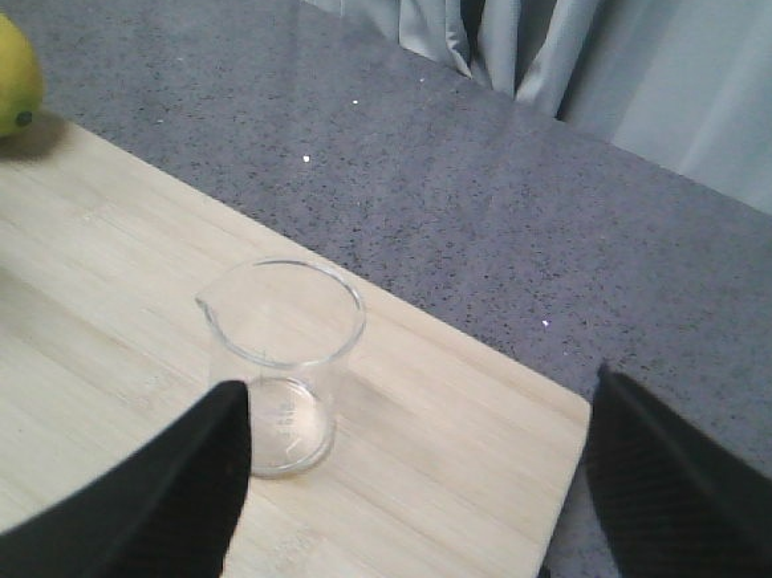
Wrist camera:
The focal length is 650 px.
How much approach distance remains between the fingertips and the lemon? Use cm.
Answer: 22.4 cm
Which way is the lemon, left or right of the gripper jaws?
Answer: Left
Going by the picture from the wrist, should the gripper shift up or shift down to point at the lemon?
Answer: Up
